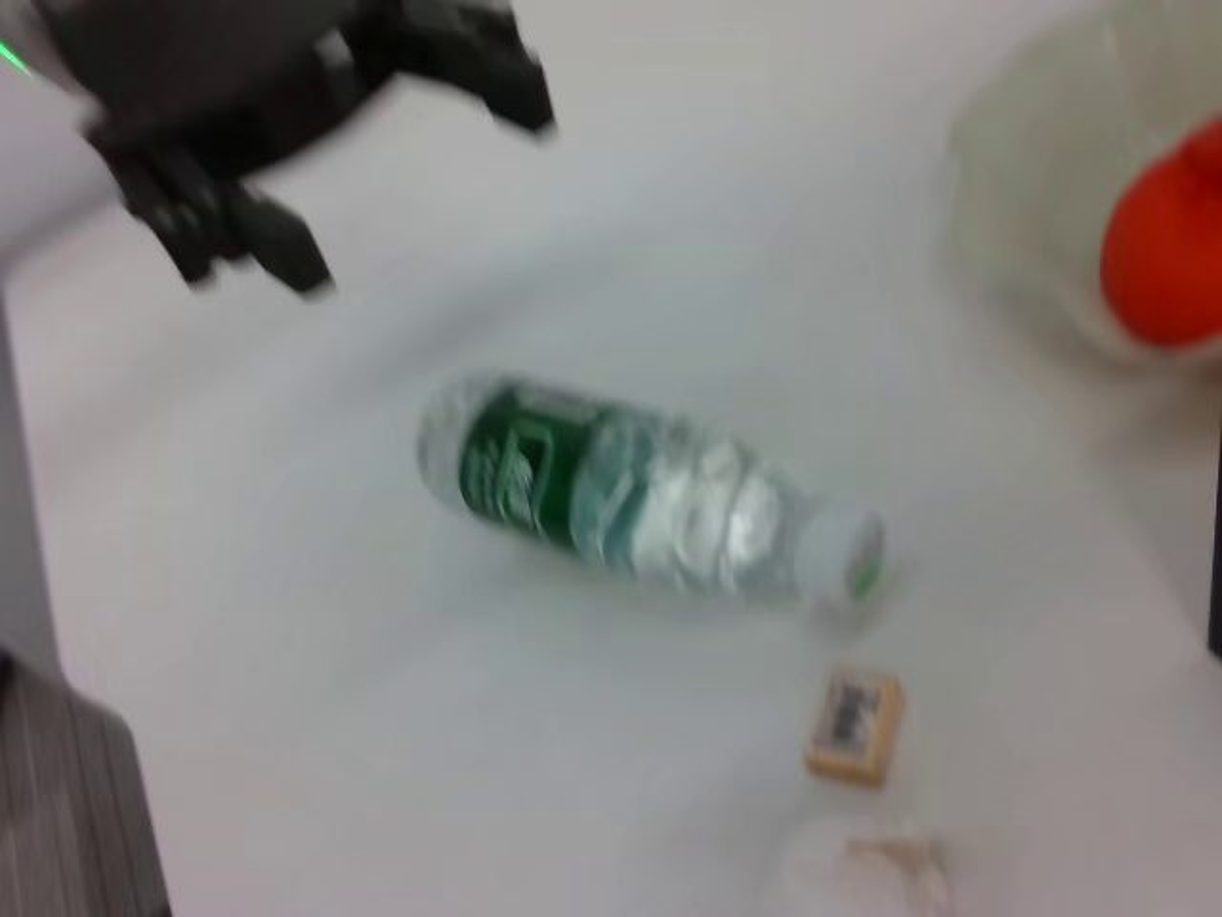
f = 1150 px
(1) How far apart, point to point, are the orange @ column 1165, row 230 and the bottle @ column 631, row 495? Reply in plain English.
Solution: Straight-line distance, the orange to the bottle: 19.4 centimetres.
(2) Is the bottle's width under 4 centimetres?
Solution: no
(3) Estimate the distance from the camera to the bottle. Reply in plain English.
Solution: The camera is separated from the bottle by 38.4 centimetres.
